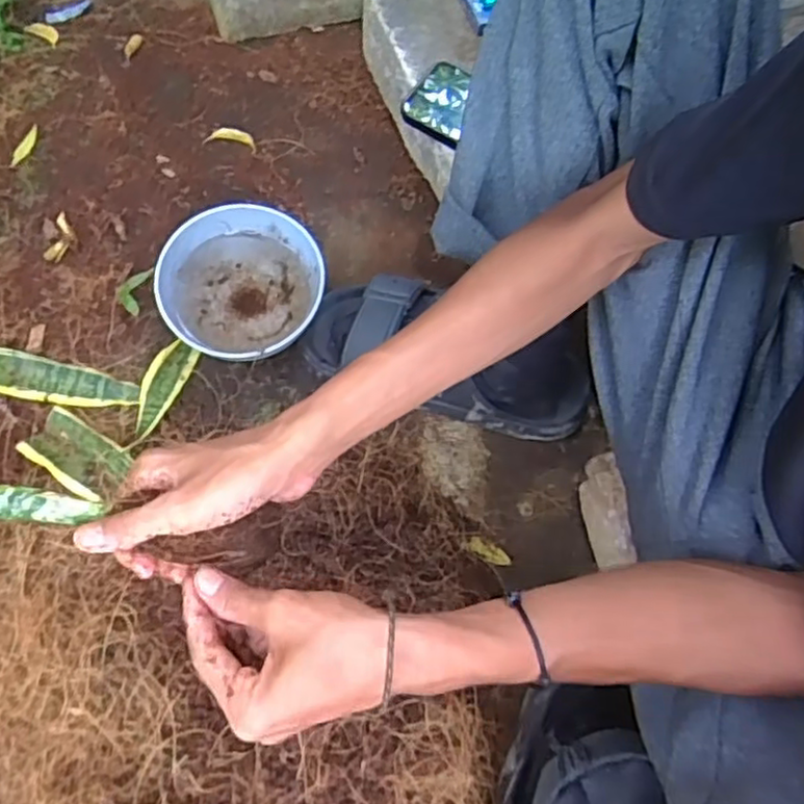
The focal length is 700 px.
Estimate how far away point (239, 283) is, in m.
0.61
